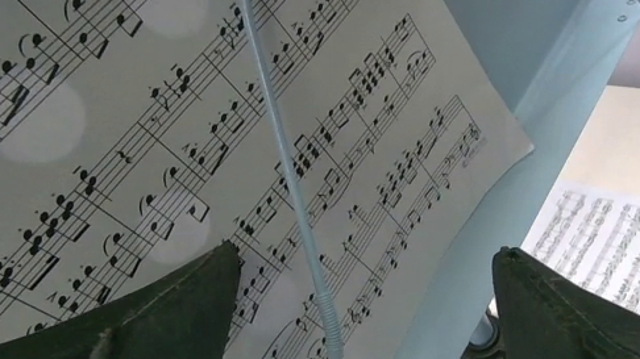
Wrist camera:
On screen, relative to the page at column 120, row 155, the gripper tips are lower.
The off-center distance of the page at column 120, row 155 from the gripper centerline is 60 millimeters to the left.
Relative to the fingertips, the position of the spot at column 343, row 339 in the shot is lower.
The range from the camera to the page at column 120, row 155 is 127 millimeters.
